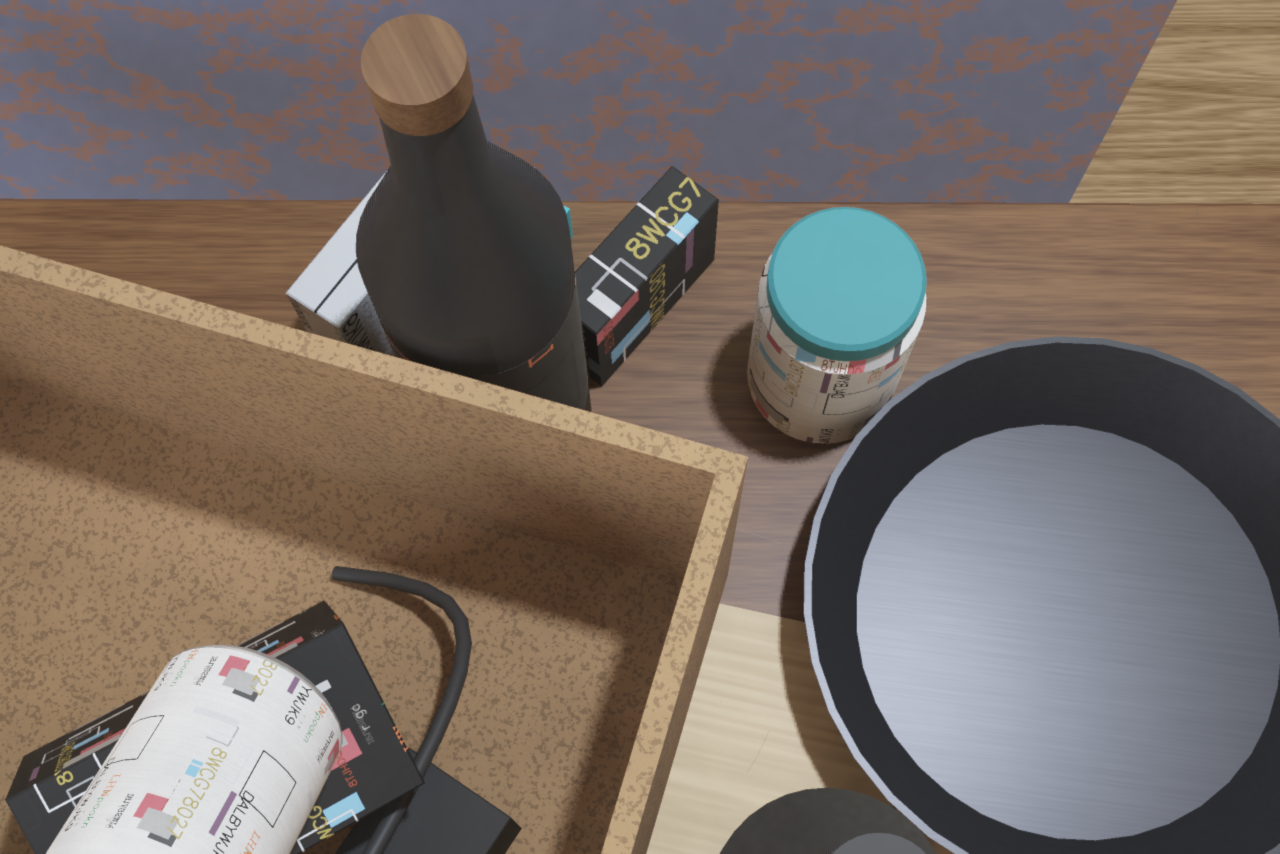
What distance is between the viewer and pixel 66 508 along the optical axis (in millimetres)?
706

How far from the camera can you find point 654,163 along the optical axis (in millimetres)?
1323

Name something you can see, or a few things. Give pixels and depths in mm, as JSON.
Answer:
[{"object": "jar", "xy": [834, 323], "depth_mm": 612}]

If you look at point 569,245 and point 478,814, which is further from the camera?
point 478,814

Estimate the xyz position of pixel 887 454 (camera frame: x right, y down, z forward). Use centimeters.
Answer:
(11.0, 1.2, 68.4)

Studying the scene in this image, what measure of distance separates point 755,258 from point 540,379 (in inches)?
7.53

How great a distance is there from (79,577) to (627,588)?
0.25 metres

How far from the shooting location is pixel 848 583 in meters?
0.68

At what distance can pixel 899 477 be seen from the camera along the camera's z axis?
0.70 m

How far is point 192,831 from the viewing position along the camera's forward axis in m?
0.46

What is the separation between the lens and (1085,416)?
708 millimetres

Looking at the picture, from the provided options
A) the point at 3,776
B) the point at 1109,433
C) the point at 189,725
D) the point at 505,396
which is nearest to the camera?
the point at 189,725

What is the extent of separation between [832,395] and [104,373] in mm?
309

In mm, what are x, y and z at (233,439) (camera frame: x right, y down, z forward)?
(-184, 6, 697)

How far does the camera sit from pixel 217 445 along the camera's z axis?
71.5 cm

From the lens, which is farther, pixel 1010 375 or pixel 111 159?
pixel 111 159

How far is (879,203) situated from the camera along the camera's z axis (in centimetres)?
75.7

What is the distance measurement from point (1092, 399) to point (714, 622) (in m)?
0.20
